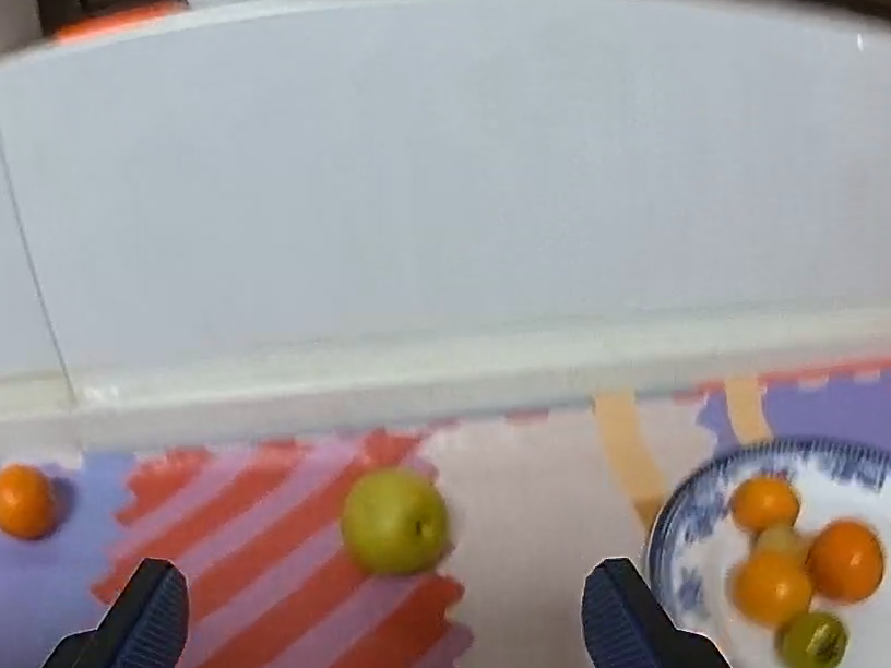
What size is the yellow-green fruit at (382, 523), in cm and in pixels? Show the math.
Physical span: about 4.8 cm
Endpoints: (341, 531), (448, 513)
Span in pixels = sqrt((448 - 341)^2 + (531 - 513)^2) = 109 px
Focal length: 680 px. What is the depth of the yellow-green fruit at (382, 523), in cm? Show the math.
Distance = focal length * physical span / span in pixels = 680 * 4.8 / 109 = 29.9 cm
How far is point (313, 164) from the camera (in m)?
0.32
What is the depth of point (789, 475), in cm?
32.0
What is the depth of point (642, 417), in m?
0.38
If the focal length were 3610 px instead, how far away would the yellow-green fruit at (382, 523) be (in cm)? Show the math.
Distance = focal length * physical span / span in pixels = 3610 * 4.8 / 109 = 159.0 cm
